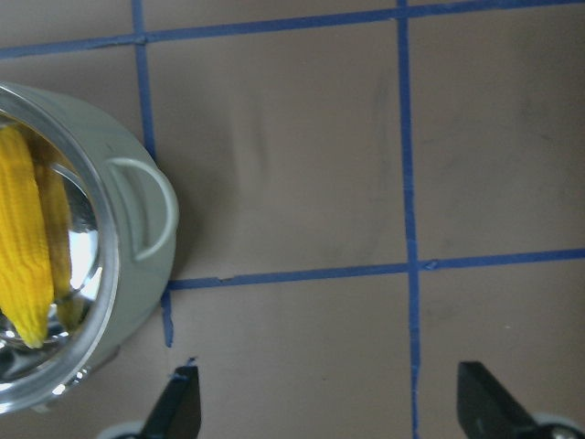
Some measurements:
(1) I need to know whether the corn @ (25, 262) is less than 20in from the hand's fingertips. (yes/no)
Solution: yes
